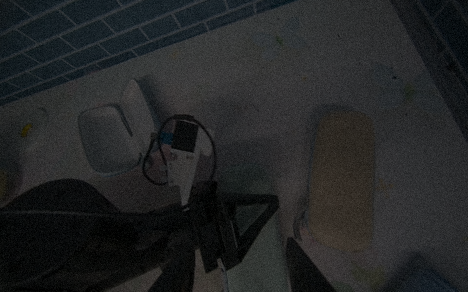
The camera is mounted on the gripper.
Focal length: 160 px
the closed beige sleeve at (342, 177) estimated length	17.6 centimeters
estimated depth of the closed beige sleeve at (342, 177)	21.5 centimeters
